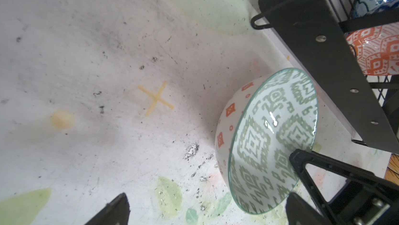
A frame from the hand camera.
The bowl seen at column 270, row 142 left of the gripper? No
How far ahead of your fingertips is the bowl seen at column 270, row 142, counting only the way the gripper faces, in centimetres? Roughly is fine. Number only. 9
